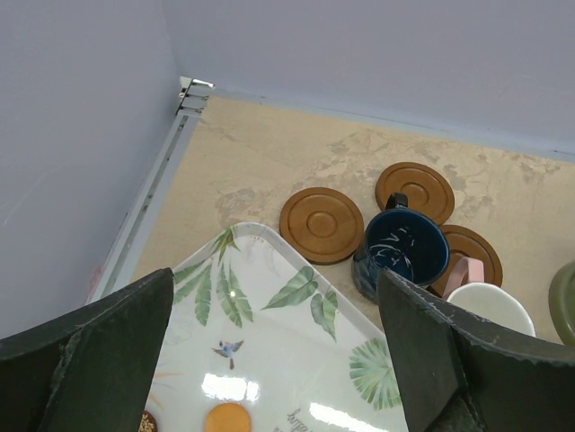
From the end effector fingertips to the leaf-patterned tray at (264, 337) it is twenty-six centimetres.
From the end effector fingertips to the orange round biscuit at (228, 418) it is twenty-six centimetres.
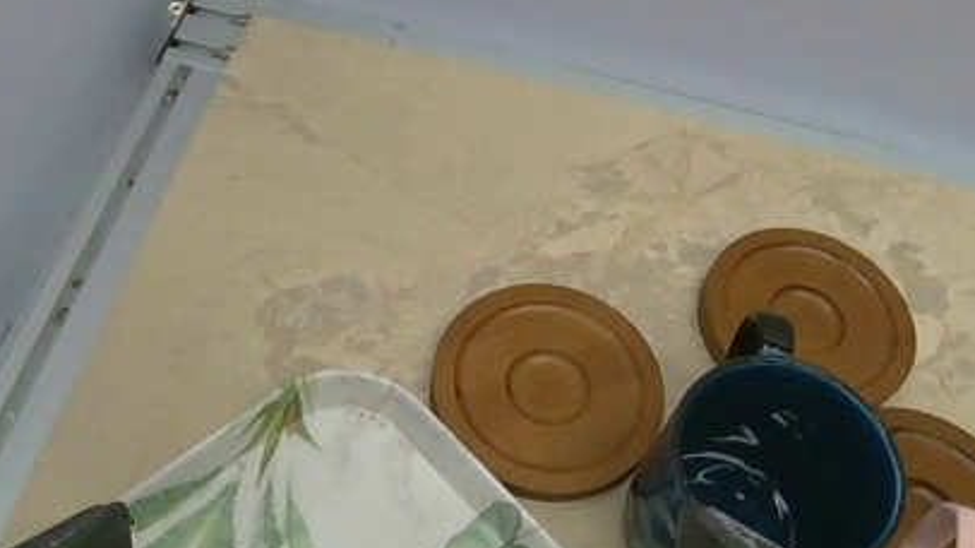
From the end effector fingertips to the navy cup at (769, 443) it is twenty-eight centimetres.
